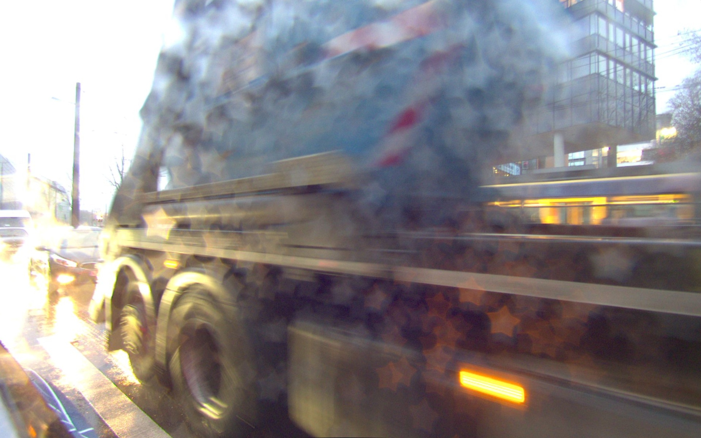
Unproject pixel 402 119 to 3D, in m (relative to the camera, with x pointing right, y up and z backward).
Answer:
(0.34, 0.56, -2.14)

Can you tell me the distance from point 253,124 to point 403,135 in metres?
1.10

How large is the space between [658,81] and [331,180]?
99.9 inches

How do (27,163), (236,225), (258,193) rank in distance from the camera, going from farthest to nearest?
1. (27,163)
2. (236,225)
3. (258,193)

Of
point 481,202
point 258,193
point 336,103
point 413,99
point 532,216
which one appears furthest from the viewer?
point 481,202

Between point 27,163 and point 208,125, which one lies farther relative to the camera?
point 27,163

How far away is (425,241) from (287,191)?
149 centimetres

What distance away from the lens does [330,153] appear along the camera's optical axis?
6.71ft

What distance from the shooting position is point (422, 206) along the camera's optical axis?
2973 millimetres

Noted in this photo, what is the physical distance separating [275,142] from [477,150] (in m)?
1.78

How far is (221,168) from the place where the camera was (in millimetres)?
2898

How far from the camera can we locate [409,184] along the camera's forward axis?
2176 mm

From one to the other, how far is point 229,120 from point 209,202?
679 mm

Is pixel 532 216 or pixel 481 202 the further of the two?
pixel 481 202

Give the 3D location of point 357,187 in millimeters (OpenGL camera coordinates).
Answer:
(82, 190, -2327)

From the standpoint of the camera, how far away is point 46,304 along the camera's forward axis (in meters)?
6.91

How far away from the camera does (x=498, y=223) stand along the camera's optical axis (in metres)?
1.76

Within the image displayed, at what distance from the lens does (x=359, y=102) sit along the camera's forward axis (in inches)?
81.4

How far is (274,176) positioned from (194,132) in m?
1.71

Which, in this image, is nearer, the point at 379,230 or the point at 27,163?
the point at 379,230

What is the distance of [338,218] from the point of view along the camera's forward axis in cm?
189

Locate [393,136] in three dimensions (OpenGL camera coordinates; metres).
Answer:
(0.29, 0.47, -2.16)

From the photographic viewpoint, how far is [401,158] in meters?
2.20
